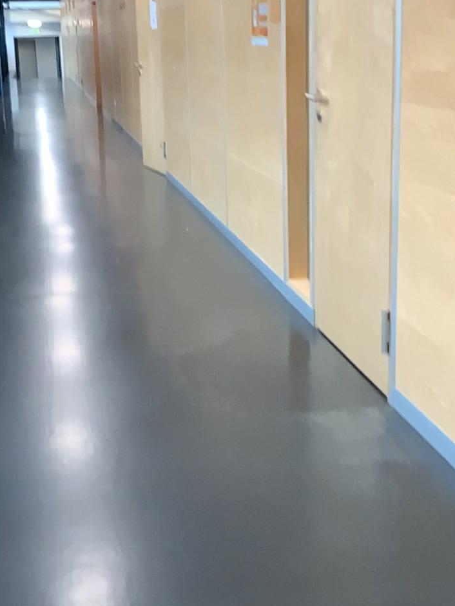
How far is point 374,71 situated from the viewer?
143 inches

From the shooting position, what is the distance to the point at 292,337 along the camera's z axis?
4.64m

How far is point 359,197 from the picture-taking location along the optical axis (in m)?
3.92

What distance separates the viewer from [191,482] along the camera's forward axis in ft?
10.2

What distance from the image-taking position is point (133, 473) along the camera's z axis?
3.19m

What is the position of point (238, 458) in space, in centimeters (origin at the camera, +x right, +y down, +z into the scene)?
(4, 50, 330)

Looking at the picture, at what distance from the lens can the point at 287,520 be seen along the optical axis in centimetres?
285

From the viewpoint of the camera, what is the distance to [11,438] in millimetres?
3471

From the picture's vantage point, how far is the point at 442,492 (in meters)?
3.02

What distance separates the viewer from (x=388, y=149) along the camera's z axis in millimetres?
3562

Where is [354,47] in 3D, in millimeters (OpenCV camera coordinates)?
(486, -974, 3898)
